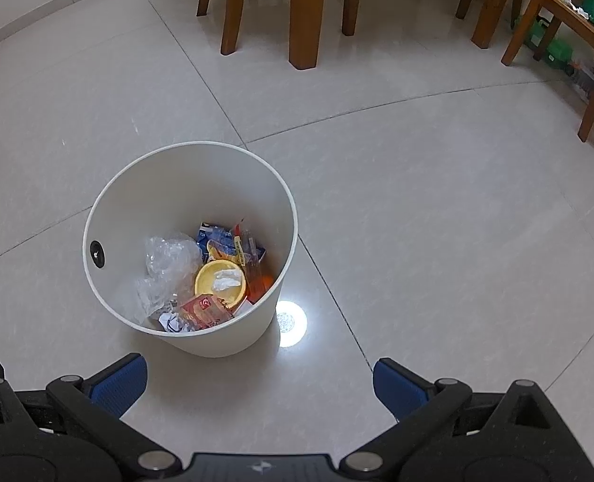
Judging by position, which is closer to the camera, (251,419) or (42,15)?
(251,419)

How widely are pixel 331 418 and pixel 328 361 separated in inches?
3.90

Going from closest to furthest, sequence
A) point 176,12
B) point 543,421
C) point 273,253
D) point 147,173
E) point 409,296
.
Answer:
1. point 543,421
2. point 147,173
3. point 273,253
4. point 409,296
5. point 176,12

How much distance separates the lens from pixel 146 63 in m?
0.92

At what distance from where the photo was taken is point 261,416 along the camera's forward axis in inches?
20.62

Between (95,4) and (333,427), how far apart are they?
1.84 meters

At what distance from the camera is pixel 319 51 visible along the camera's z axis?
0.99m

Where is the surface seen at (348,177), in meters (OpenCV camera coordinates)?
(0.112, -0.139, 0.761)

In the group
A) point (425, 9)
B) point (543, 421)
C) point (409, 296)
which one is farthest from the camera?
point (425, 9)

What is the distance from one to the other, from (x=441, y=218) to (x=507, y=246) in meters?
0.18

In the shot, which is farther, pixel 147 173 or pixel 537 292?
pixel 537 292

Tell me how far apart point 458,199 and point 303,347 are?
1.610 feet

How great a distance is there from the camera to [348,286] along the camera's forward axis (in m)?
0.64

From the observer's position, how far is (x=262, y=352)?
1.880 feet

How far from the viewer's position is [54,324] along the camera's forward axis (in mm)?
546

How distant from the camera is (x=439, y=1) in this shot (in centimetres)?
141.0

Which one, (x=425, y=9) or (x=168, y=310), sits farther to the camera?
(x=425, y=9)

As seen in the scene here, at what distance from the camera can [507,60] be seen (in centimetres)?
108.3

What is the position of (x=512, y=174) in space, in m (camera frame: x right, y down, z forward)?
(0.584, -0.194, 0.823)

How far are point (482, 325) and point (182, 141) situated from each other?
29.82 inches

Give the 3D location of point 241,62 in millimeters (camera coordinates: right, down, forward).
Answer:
(-147, -529, 939)

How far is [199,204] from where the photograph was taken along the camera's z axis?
513 millimetres

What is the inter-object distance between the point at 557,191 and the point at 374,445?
1086mm
